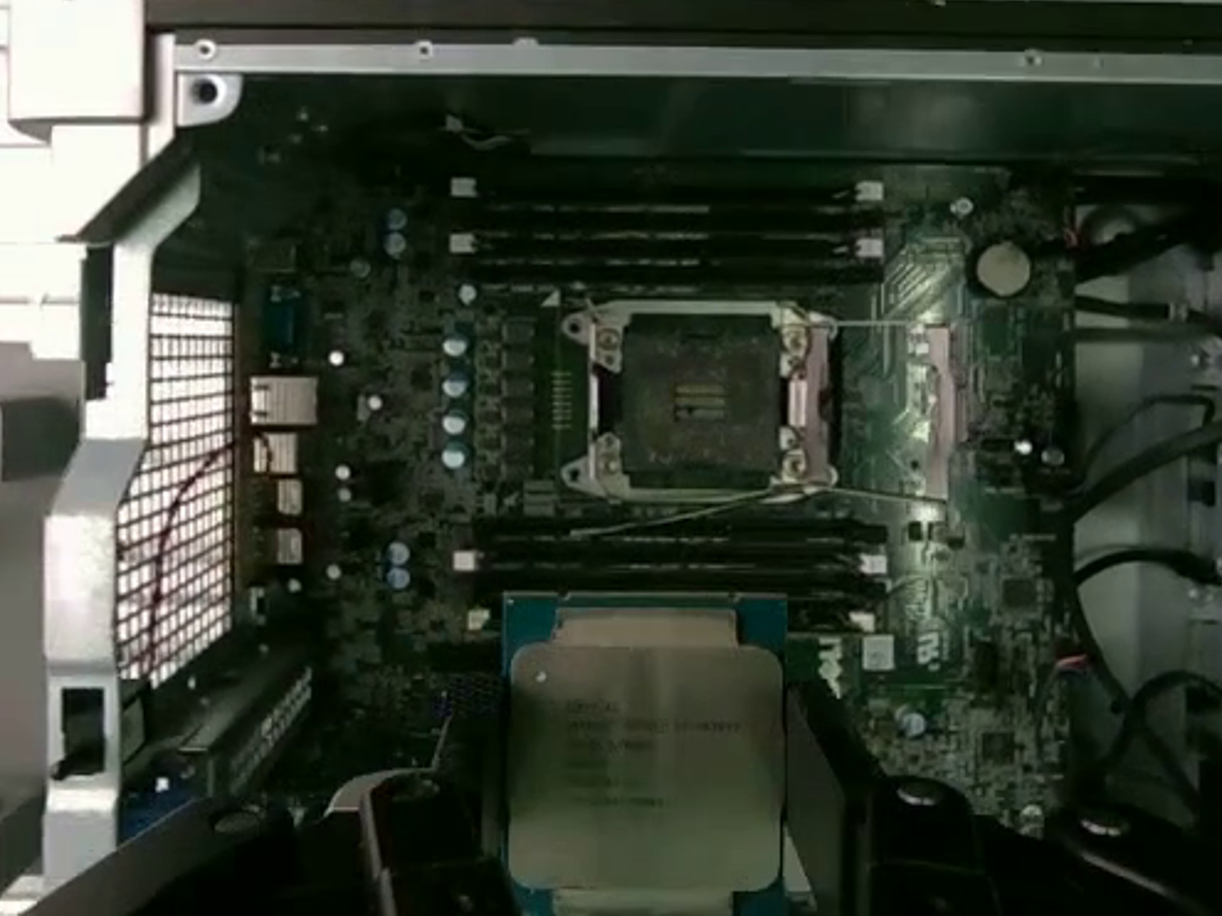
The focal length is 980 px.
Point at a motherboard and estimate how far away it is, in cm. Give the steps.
Location: (598, 374)
Opposite edges: (256, 448), (1050, 488)
Span in pixels = sqrt((1050 - 256)^2 + (488 - 448)^2) = 795 px
Real span: about 29.3 cm
Depth = focal length * real span / span in pixels = 980 * 29.3 / 795 = 36.1 cm
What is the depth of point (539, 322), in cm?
36.9
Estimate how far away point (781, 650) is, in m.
0.157
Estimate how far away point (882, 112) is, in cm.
29.8
